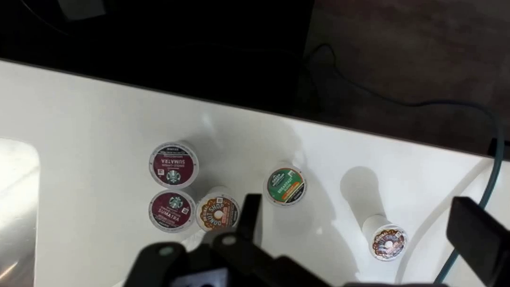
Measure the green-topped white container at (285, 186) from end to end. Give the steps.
Physical span ≈ 4.9 cm
Edge pixels: (273, 204), (298, 167)
Span in pixels = √((298 − 273)² + (204 − 167)²) = 45 px
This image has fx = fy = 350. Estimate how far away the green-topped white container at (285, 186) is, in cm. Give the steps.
Distance from the camera = focal length × physical span ÷ span in pixels = 350 × 4.9 ÷ 45 = 38.1 cm
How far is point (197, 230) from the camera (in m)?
0.425
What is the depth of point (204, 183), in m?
0.414
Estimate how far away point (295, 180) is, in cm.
38.3
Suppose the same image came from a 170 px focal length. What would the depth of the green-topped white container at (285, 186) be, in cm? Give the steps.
Distance from the camera = focal length × physical span ÷ span in pixels = 170 × 4.9 ÷ 45 = 18.5 cm
